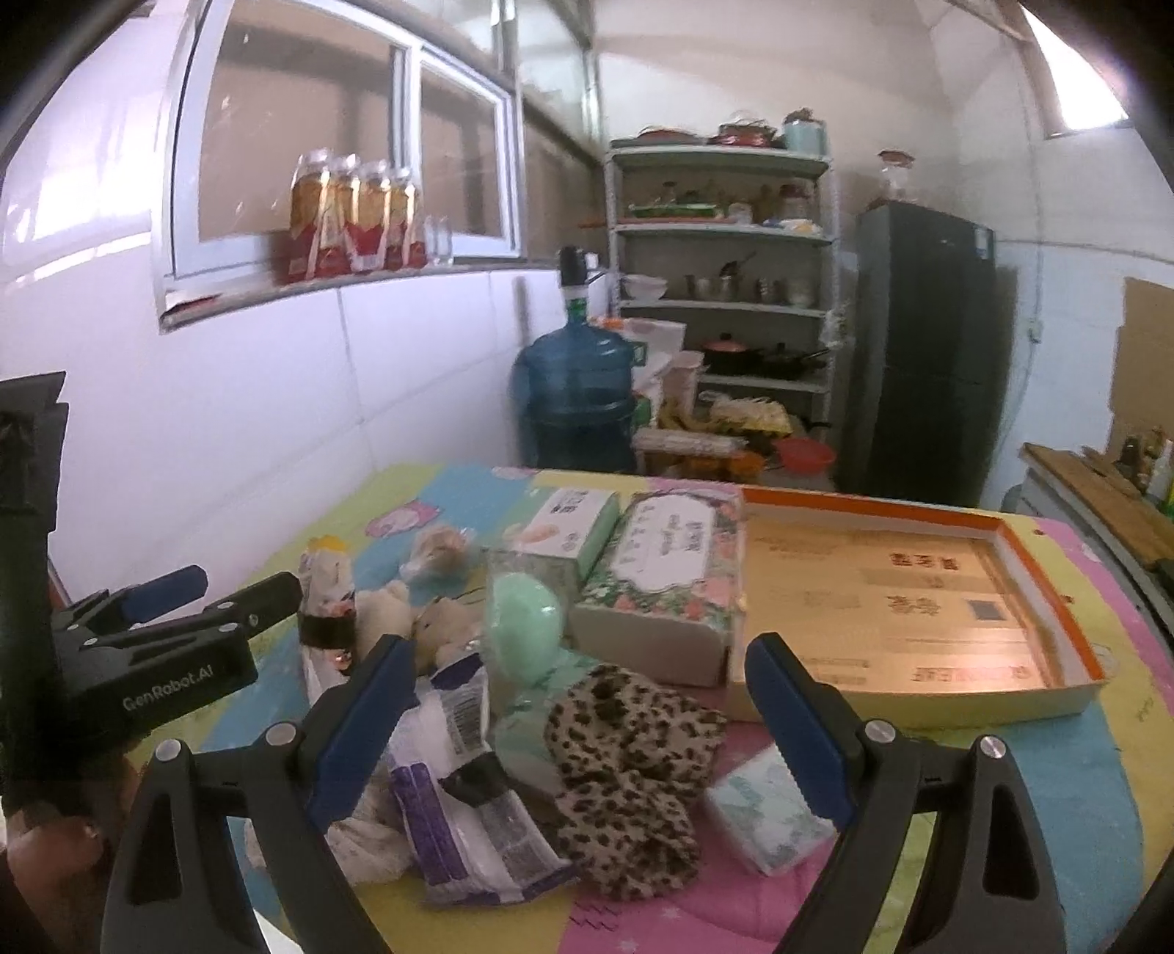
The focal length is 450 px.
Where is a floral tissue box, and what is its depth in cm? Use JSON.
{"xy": [658, 610], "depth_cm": 22.5}
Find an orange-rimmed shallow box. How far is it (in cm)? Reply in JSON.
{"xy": [927, 614], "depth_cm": 25.7}
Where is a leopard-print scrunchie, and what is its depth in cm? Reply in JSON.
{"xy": [633, 750], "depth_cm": 17.3}
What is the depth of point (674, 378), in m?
1.405
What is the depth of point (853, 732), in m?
0.067
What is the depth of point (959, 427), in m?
1.458
